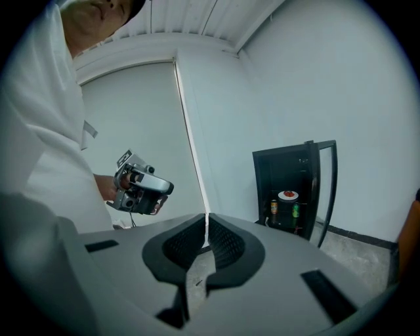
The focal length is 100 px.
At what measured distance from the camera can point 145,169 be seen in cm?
23.4

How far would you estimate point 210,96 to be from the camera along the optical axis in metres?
0.962

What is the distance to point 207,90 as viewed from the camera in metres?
0.949

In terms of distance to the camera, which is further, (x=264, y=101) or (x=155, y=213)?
(x=264, y=101)

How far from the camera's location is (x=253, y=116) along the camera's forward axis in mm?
1128

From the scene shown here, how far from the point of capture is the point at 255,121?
114.0 cm

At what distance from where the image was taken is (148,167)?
0.798ft

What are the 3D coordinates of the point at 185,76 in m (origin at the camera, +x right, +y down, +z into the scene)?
(-0.280, -1.022, 0.870)

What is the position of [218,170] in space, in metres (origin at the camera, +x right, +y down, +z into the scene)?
(0.081, 0.034, 1.001)

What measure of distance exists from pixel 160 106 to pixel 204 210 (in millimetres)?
1224

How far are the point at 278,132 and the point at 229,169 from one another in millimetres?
798

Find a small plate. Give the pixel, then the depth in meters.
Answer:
(287, 194), 0.636 meters

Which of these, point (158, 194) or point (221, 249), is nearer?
point (221, 249)

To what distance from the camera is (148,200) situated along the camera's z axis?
209mm

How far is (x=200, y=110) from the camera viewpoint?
93.4 cm

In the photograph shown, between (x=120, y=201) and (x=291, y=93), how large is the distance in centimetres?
156.0

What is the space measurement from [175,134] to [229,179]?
0.737 meters

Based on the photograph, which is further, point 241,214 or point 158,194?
point 241,214
